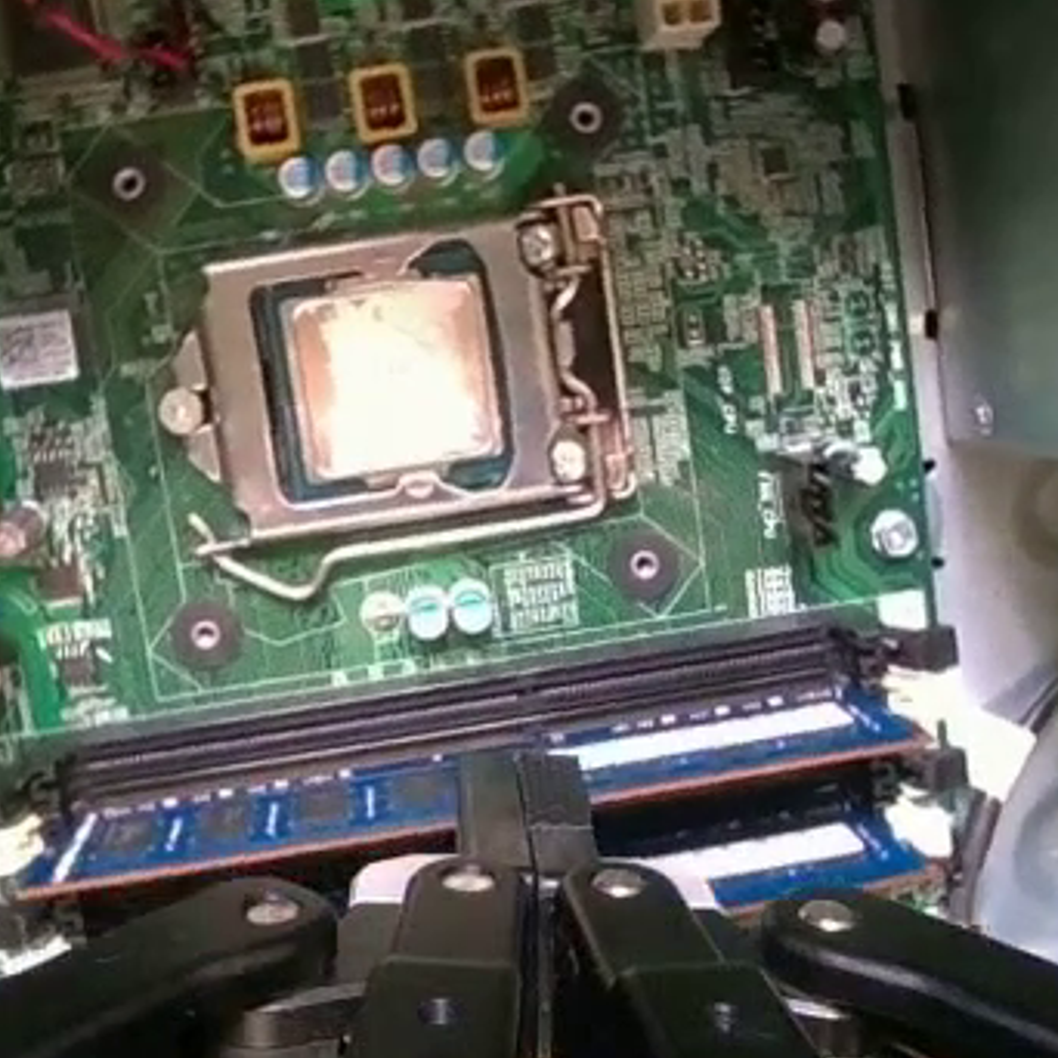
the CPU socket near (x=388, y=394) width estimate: 0.051 metres
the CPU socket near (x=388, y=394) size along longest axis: 0.072 metres
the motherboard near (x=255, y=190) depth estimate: 0.198 metres
